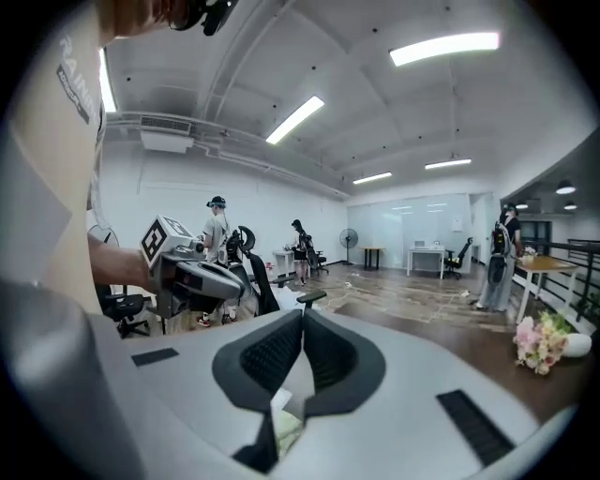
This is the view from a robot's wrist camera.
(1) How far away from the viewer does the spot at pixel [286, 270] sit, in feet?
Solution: 12.1 feet.
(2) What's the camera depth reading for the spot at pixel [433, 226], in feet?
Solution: Depth: 11.2 feet.
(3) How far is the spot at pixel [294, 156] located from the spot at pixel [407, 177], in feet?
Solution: That's roughly 12.4 feet.
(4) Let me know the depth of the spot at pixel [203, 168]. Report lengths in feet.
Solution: It's 8.0 feet away.
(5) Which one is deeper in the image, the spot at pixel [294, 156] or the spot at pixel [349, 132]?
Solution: The spot at pixel [294, 156] sits farther back.
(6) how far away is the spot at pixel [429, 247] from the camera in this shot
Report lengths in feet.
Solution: 10.4 feet from the camera.
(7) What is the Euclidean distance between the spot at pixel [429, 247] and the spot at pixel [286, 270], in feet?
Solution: I'd say 13.3 feet.
